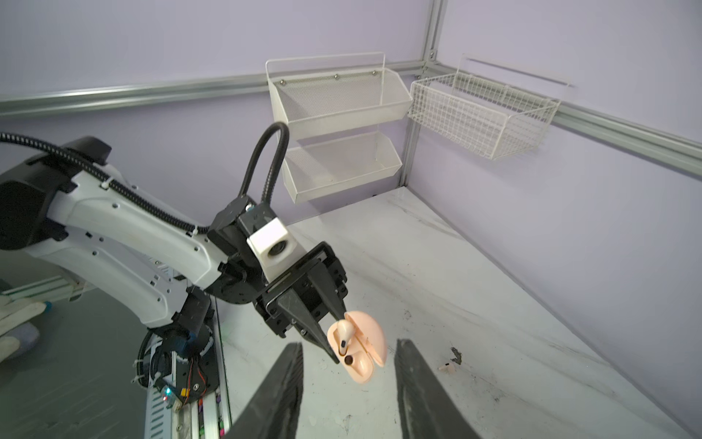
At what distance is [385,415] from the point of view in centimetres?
44.2

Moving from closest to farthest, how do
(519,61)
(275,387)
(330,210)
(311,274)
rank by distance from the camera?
(275,387) < (311,274) < (519,61) < (330,210)

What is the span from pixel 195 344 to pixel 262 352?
126mm

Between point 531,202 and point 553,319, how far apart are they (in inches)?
10.22

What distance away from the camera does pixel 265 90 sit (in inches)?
22.53

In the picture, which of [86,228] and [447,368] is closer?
[86,228]

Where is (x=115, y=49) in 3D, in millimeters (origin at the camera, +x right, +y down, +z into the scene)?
(-417, -277, 442)

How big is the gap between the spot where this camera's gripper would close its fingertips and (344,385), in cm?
45.7

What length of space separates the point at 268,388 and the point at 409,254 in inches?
26.83

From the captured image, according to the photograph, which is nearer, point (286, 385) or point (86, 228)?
point (286, 385)

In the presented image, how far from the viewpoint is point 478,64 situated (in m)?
0.615

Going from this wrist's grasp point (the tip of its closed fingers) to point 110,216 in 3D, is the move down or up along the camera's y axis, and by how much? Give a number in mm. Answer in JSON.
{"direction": "up", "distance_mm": 48}

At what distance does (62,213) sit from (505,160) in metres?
0.800

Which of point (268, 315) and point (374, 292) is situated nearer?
point (268, 315)

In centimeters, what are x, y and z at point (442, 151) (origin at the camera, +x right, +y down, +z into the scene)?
(31.1, -19.1, 79.8)

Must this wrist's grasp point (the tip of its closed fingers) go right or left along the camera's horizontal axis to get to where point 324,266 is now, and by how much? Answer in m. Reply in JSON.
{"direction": "left", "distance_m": 0.025}

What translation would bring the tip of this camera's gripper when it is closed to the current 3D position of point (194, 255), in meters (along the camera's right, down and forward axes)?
(-0.198, -0.001, 0.223)

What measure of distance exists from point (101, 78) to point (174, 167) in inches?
7.43

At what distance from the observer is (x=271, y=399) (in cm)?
6.6

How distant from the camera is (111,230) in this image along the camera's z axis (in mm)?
282

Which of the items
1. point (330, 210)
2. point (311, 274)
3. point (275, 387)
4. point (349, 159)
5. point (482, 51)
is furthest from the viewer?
point (330, 210)

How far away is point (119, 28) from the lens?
431 millimetres

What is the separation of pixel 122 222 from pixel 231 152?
14.99 inches

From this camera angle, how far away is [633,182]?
1.406 feet

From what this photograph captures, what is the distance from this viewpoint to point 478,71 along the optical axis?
0.619 meters

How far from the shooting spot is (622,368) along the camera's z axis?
51.4cm

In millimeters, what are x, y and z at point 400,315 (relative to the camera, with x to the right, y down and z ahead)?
(129, 222, 581)
